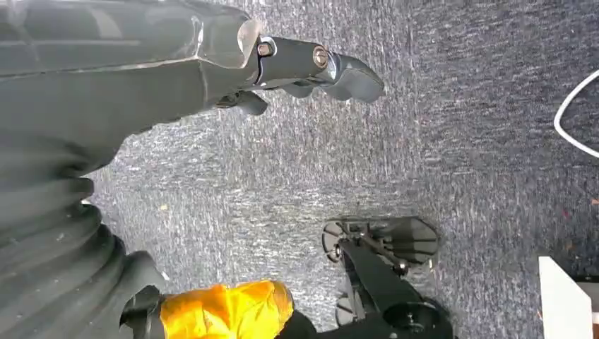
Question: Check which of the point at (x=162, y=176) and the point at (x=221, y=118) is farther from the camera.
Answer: point at (x=162, y=176)

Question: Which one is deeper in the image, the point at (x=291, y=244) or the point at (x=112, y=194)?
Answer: point at (x=112, y=194)

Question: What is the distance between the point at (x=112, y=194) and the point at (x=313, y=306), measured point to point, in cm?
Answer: 72.4

